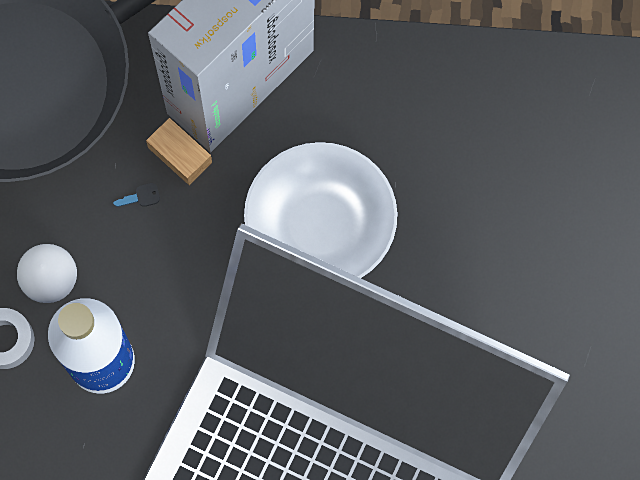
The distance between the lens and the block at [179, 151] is 1.5 m.
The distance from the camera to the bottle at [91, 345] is 1.3 m.
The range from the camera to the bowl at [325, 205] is 1.5 m.
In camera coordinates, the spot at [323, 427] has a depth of 1.4 m.
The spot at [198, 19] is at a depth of 1.3 m.
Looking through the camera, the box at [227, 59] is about 1.4 m away.
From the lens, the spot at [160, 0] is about 2.5 m away.
